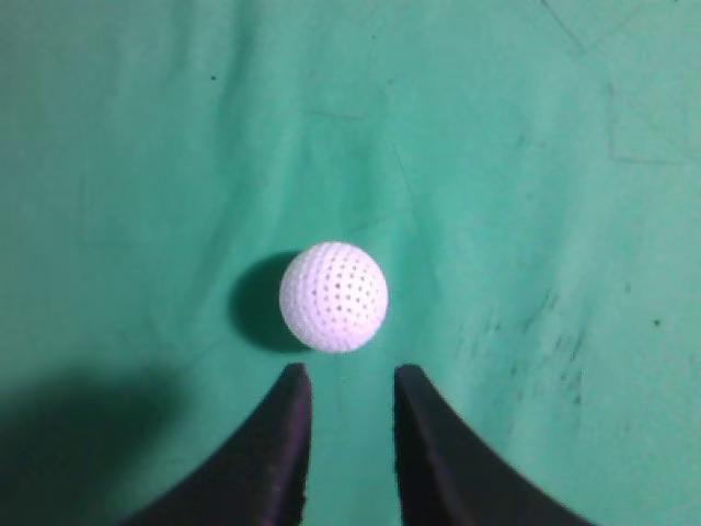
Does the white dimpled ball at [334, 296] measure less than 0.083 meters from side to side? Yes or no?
Yes
